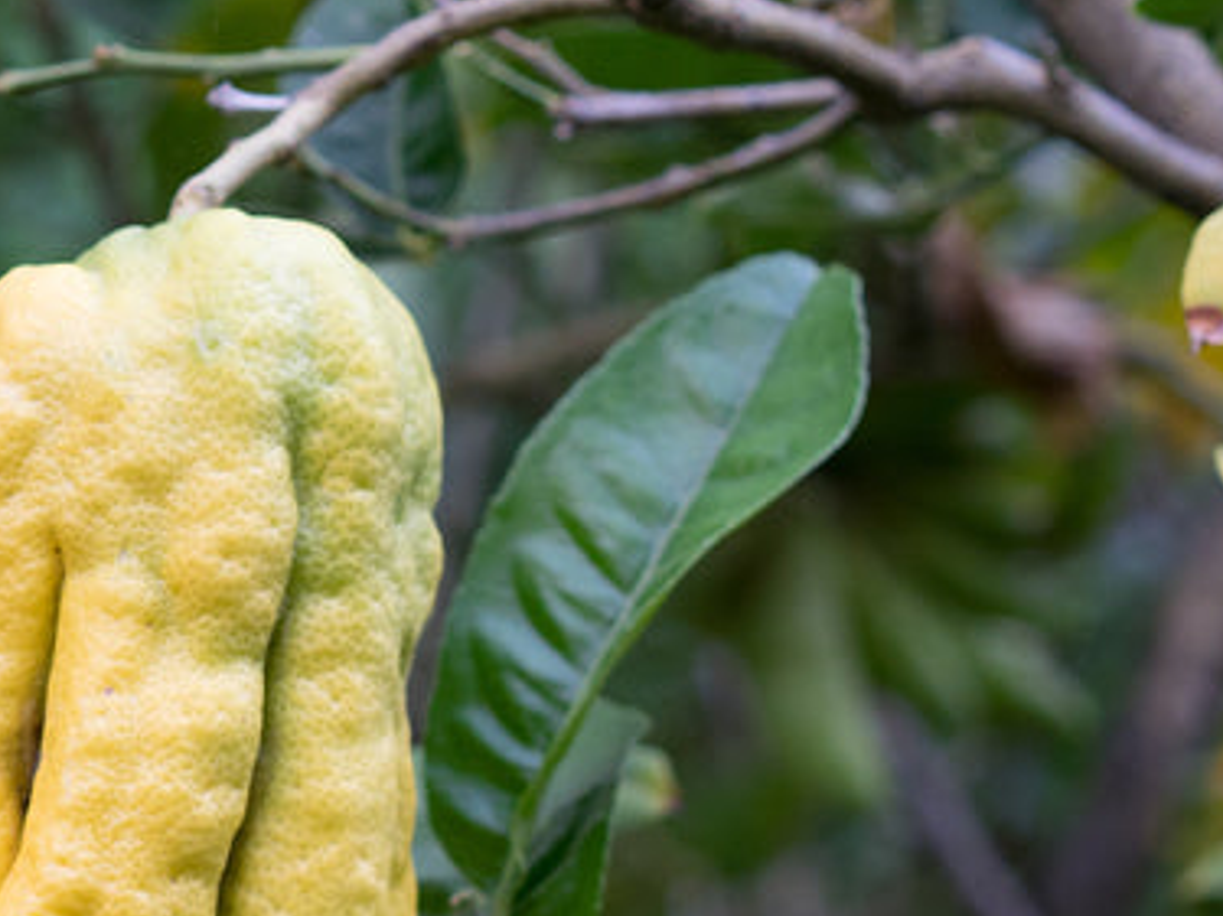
1. Nearer to camera: the buddha's hand citron at (x=92, y=819), or the thin twig at (x=631, y=190)?
buddha's hand citron
2. What is the depth value of the finger-like segment of fruit at (x=324, y=871) (metres)? Number only.
0.461
3. Looking at this photo, what's the depth of the glossy dark green leaf at (x=621, y=529) (metres)? Number only.
0.524
4. What's the camera depth reading for the point at (x=21, y=523) (metres)? Number only.
0.460
5. 0.9 m: is the point at (x=99, y=474) farther than that from the camera?
No
6. i need the depth for the point at (x=321, y=464)
In metres, please. Number only.
0.461
7. Find the distance between the thin twig at (x=631, y=190) and the buddha's hand citron at (x=92, y=819). In metres, please. Number only.
0.174
8. depth from camera for the point at (x=242, y=640)
In metres, please. Number only.
0.456
